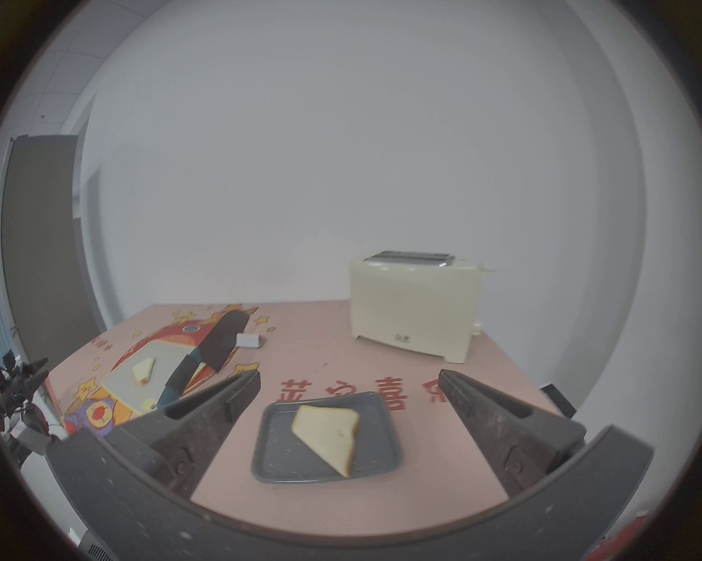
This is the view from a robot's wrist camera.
Operator: Estimate depth: the point at (314, 437).
Robot: Approximately 18.3 centimetres
Operator: How far away from the viewer does the point at (289, 275) sit?
Robot: Approximately 56.6 centimetres
Operator: Taking the point at (240, 358) as the reference, how far behind it is the point at (488, 281) in depth?
Robot: Approximately 22.8 centimetres
Operator: I need the depth offset of the point at (263, 305) relative to the point at (418, 382), please.
Robot: Approximately 32.5 centimetres
Operator: So how far away from us is the point at (191, 179) in this picture?
Robot: Approximately 47.1 centimetres
Operator: Estimate the distance that separates the point at (418, 382) and the point at (191, 179).
Robot: Approximately 83.4 centimetres
